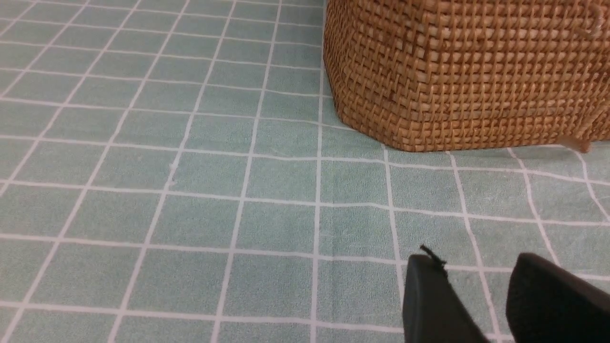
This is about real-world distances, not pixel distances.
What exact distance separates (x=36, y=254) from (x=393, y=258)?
195 millimetres

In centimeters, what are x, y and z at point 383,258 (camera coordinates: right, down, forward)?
(4.4, 4.7, 24.7)

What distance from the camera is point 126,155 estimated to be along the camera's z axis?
28.9 cm

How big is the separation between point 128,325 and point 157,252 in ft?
0.139

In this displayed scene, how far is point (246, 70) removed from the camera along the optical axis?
37.3 centimetres

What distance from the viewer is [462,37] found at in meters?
0.254

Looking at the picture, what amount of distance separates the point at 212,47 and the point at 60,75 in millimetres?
126

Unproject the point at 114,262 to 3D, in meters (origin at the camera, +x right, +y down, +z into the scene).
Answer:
(-0.104, 0.046, 0.232)

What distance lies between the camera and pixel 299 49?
405mm

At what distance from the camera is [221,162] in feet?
0.958

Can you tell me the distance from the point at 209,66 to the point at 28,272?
0.217 meters

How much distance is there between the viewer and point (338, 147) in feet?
1.020

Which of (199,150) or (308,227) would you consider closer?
(308,227)

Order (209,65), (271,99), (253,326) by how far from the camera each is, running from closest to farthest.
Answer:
(253,326) → (271,99) → (209,65)

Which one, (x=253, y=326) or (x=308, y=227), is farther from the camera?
(x=308, y=227)

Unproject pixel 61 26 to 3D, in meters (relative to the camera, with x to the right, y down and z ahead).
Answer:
(-0.229, -0.140, 0.402)

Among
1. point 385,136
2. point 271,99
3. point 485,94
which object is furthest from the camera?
point 271,99

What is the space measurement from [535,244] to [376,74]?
0.478ft

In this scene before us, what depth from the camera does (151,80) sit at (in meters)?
0.351

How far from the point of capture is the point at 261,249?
24.5 cm

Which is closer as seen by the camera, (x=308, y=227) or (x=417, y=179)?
(x=308, y=227)

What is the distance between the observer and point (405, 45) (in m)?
0.263
